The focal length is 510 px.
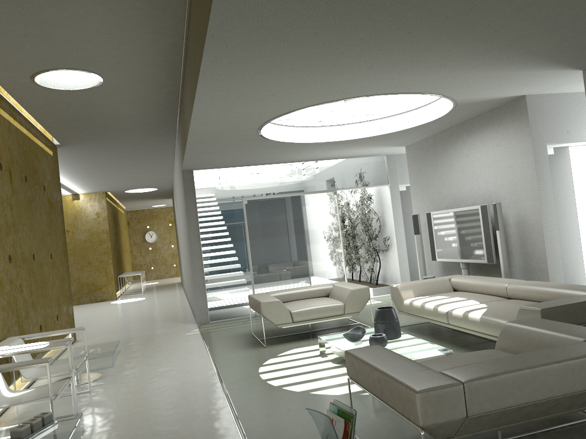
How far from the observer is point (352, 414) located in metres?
3.02

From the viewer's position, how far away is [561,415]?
9.02 feet

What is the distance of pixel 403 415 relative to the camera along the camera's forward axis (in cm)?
253

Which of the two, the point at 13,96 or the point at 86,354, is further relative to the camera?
the point at 13,96

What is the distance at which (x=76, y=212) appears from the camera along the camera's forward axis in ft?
49.6

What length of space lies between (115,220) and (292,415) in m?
15.3

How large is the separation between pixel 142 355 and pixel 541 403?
5.33 metres

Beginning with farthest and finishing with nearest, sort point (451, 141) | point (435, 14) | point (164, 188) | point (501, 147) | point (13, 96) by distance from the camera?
point (164, 188), point (451, 141), point (501, 147), point (13, 96), point (435, 14)

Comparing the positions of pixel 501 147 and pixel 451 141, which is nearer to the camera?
pixel 501 147

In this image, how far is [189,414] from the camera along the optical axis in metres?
4.16

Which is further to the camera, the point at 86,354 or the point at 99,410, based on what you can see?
the point at 86,354

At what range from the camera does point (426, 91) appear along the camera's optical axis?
17.4 ft

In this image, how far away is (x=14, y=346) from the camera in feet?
14.7

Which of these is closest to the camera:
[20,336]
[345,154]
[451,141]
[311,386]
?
[311,386]

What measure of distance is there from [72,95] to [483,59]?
15.0 ft

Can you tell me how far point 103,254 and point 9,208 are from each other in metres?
10.0

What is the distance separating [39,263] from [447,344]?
17.1 ft

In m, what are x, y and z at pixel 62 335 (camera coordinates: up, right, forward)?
(-1.73, -3.43, 7.54)

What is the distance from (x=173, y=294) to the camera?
588 inches

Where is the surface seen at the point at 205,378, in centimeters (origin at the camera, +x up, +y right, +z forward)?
(-163, -89, 520)

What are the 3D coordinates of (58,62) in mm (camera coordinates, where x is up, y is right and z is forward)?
(1539, -2293, 4954)

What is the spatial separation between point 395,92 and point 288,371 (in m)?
3.05

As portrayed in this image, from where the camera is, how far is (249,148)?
7.53m
